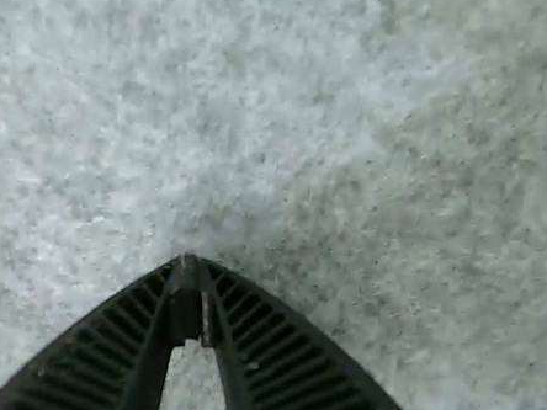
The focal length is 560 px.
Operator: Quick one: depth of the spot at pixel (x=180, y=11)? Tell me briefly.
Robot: 98 mm, roughly.
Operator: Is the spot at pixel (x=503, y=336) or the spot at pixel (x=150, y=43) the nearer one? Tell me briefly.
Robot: Closer: the spot at pixel (x=150, y=43)
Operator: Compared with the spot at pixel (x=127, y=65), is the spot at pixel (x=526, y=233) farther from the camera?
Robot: yes
